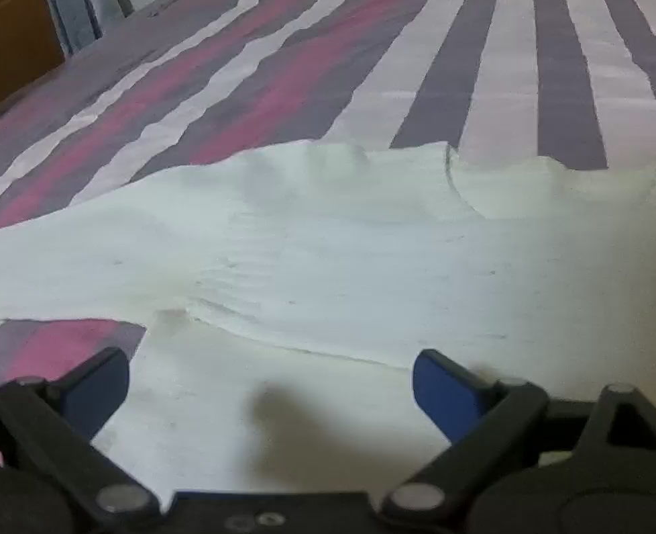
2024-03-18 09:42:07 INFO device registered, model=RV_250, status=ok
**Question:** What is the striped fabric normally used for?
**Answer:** It is normally used to cover a bed or mattress.

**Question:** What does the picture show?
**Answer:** A white garment or cloth lies on a striped pink, grey and white sheet, with a black gripper with blue pads in the foreground.

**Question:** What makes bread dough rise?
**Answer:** Gas produced by yeast

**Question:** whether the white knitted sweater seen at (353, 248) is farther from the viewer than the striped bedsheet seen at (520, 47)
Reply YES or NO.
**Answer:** NO

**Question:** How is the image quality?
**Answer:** The image is somewhat soft and grainy, with dim indoor lighting.

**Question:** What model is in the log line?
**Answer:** RV_250

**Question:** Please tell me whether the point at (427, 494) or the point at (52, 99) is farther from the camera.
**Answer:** The point at (52, 99)

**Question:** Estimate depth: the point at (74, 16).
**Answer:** 45.4 inches

